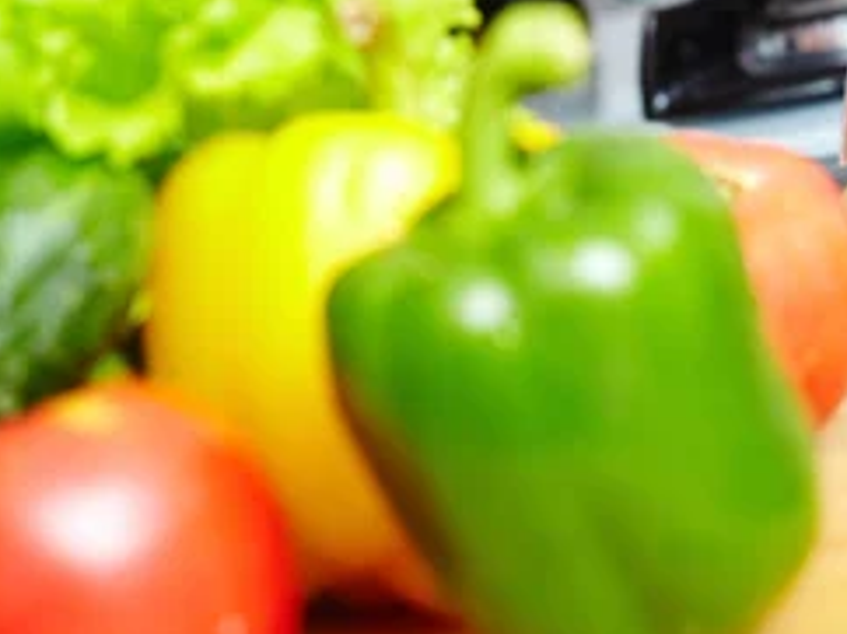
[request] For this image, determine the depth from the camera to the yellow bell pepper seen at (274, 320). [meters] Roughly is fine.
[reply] 0.67 m
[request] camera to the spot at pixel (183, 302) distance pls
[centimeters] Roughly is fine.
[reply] 68 cm
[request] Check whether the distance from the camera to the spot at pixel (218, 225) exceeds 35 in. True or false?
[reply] false
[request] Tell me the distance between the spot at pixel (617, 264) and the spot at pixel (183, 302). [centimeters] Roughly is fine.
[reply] 10 cm
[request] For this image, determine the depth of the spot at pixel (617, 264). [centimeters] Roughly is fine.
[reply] 63 cm
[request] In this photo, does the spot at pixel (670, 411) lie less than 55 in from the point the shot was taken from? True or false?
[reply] true
